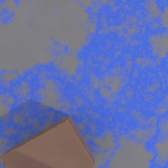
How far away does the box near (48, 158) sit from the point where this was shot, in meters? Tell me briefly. 0.185 m.
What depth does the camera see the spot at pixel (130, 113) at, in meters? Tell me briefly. 0.205 m or so.
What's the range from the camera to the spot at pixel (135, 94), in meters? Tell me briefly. 0.204 m from the camera.
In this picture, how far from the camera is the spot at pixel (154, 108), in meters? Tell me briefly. Roughly 0.205 m from the viewpoint.
